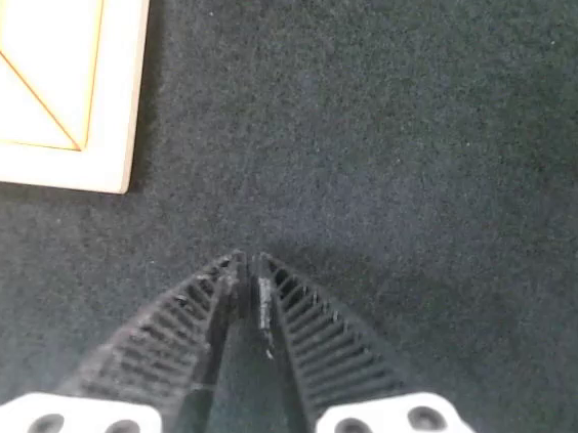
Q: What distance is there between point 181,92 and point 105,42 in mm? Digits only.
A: 24
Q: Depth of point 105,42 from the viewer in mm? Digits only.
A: 127
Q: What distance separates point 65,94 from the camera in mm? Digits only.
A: 125
